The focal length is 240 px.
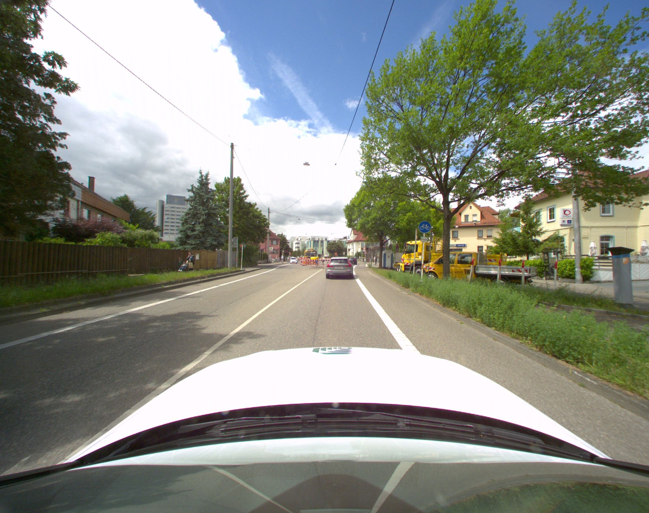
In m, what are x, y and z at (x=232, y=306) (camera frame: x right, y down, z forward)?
(-3.01, 1.58, 7.62)

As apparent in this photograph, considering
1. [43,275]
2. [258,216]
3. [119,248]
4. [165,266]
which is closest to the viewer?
[43,275]

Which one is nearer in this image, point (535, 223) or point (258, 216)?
point (535, 223)

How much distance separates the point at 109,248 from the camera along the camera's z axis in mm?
12762

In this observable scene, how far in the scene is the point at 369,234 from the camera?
27503 mm

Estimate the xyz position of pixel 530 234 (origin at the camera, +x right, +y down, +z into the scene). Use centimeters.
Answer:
(1799, -186, 2168)

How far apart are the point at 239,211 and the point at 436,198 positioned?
25.3m

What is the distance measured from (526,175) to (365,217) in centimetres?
2133

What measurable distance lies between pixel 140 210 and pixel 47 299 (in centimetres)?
3901

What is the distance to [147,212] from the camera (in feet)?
112

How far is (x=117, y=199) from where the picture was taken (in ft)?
103

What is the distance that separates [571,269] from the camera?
1662 cm

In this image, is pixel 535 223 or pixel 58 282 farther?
pixel 535 223

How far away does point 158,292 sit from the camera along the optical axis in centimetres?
1057

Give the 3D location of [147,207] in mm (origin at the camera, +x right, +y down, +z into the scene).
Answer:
(-25399, -6585, 33991)

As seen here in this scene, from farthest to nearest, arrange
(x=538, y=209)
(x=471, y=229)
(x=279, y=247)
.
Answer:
1. (x=279, y=247)
2. (x=471, y=229)
3. (x=538, y=209)

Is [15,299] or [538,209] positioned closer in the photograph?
[15,299]

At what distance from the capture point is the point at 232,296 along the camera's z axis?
31.7 ft

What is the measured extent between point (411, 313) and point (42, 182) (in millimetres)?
12946

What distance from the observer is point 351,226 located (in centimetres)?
2916

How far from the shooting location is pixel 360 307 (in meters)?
7.23

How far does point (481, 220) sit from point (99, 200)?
53794 millimetres

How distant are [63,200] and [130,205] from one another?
1065 inches
